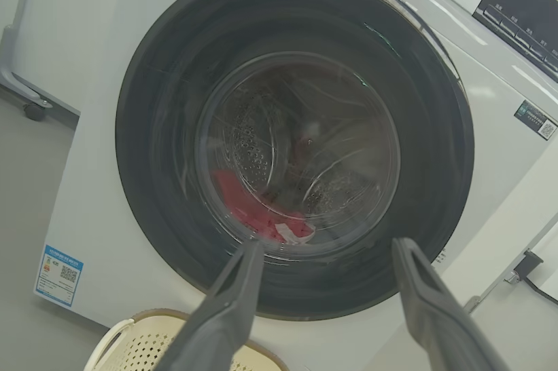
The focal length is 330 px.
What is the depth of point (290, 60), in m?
0.424
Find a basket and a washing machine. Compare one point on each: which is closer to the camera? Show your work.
Basket: at (134, 343), depth ≈ 50.3 cm
Washing machine: at (337, 93), depth ≈ 45.6 cm
Comparison: 45.6 < 50.3
Closer to the camera: washing machine
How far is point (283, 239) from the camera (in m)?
0.525
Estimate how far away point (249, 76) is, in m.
0.439
